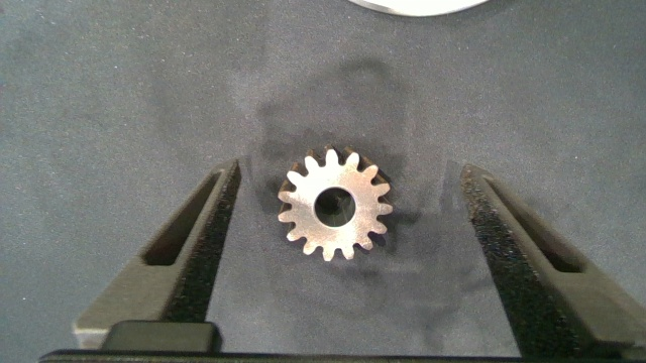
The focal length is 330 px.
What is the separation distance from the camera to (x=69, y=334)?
0.152m

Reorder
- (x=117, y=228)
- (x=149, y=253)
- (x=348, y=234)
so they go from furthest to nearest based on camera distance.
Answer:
(x=117, y=228)
(x=348, y=234)
(x=149, y=253)

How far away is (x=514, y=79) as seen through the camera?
0.450ft

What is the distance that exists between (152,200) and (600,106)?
19.8 centimetres

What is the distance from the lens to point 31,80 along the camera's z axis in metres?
0.129

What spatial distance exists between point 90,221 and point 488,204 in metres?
0.159

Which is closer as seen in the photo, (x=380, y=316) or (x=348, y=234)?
(x=348, y=234)

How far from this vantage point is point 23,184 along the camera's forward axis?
137mm

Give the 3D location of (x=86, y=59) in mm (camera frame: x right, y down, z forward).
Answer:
(-94, -48, 129)

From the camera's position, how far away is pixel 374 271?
152 millimetres

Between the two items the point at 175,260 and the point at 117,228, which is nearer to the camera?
the point at 175,260

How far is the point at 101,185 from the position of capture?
5.46 inches

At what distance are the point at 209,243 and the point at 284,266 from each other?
64mm

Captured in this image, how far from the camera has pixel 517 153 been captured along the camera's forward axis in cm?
14.3

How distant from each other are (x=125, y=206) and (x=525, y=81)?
17.9cm

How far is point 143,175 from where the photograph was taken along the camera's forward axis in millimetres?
139

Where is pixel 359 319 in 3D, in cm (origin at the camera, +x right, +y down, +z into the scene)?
(1.8, 6.6, 15.7)

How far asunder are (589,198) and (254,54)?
0.162 metres

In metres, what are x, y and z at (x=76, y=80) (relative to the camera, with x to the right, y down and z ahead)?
(-0.099, -0.041, 0.130)

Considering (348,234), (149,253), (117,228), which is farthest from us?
(117,228)

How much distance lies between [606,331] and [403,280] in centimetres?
9.4

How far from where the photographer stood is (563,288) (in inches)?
2.87

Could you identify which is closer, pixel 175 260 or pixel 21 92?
pixel 175 260
